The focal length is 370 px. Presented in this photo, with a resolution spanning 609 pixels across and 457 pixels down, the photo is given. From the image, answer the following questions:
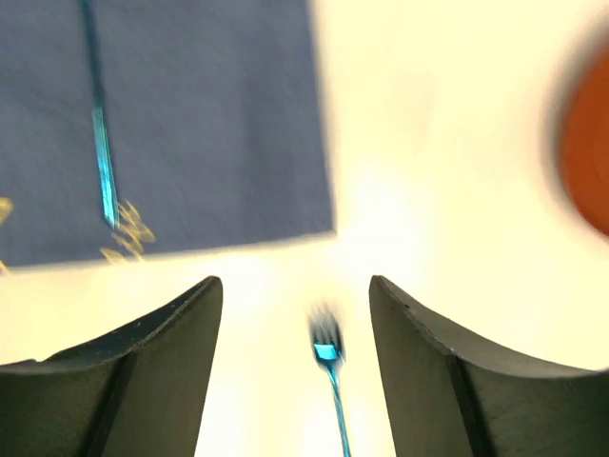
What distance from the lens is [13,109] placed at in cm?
23.3

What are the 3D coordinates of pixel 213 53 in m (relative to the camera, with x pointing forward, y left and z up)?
(0.232, 0.057, 0.111)

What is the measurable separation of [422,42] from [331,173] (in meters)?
0.103

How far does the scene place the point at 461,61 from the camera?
24.4 cm

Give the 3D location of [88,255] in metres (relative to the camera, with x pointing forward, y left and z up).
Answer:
(0.258, 0.151, -0.017)

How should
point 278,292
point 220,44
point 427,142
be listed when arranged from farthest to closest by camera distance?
point 278,292 → point 427,142 → point 220,44

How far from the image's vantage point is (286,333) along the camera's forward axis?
11.35 inches

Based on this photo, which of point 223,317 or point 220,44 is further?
point 223,317

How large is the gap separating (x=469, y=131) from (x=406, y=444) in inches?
8.66

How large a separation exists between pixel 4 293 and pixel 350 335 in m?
0.257

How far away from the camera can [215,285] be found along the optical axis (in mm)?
137

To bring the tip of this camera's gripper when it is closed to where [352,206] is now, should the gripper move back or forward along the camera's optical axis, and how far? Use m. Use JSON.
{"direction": "forward", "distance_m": 0.116}

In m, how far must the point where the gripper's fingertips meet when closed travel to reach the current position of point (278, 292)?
0.133

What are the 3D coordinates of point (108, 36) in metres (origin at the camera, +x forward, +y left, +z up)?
(0.226, 0.120, 0.120)

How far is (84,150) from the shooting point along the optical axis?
9.58 inches

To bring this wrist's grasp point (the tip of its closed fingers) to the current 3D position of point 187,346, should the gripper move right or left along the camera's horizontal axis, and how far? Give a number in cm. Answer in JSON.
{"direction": "left", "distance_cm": 2.8}

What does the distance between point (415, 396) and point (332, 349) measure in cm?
21.0

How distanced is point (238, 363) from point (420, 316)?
0.224m

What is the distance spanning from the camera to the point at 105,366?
2.53 inches

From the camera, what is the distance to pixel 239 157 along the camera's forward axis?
0.249 m

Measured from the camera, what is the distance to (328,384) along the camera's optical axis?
30.2cm

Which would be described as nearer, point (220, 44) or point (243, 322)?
point (220, 44)

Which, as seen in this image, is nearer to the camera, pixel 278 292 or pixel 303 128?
pixel 303 128

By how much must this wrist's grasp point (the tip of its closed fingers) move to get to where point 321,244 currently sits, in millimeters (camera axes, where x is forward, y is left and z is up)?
(122, -16, 11)

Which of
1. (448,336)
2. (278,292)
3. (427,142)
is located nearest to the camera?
(448,336)

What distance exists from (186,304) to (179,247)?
162 millimetres

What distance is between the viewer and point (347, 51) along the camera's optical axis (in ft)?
0.781
